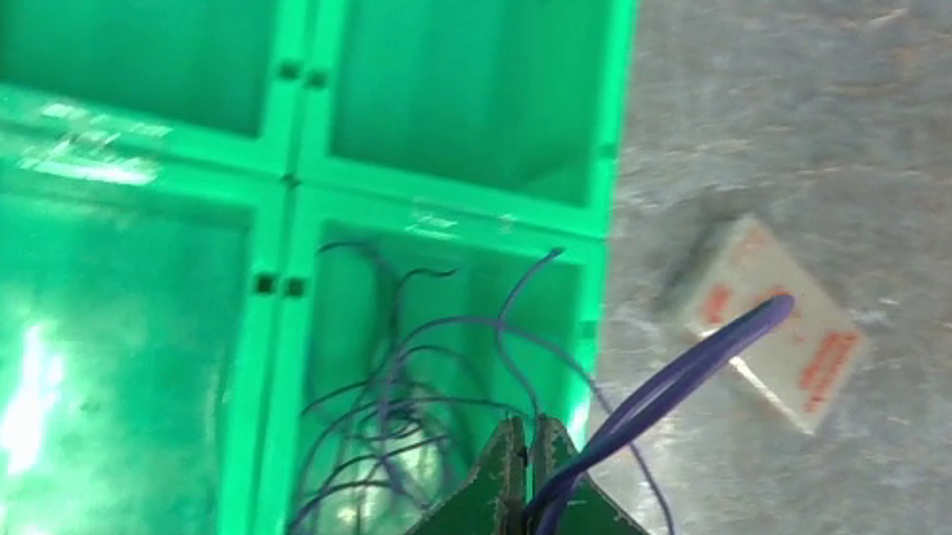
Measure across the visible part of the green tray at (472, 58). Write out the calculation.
True span ~ 11.9 cm
Opposite edges: (319, 22), (629, 61)
Apparent span = sqrt((629 - 319)**2 + (61 - 22)**2) = 312 px
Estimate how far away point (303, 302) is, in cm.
24.9
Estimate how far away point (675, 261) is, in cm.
40.1
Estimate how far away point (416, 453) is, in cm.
34.5
